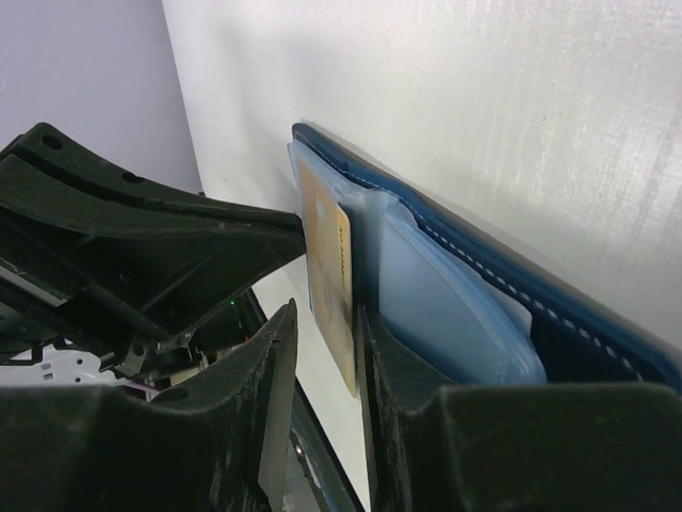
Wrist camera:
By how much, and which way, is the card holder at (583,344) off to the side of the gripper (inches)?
Right by 1.9 inches.
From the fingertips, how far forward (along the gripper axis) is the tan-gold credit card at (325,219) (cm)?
2.4 centimeters.
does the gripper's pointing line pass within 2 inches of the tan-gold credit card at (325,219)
Yep.
